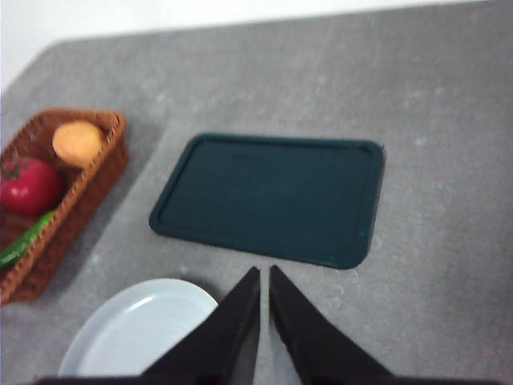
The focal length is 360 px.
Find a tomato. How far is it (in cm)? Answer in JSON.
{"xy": [30, 184], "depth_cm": 48.1}
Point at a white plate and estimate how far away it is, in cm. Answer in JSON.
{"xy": [147, 318], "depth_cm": 38.2}
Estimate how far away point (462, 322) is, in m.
0.308
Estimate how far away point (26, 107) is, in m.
0.714
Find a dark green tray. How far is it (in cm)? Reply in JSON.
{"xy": [296, 200], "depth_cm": 41.7}
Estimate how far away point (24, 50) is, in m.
0.839
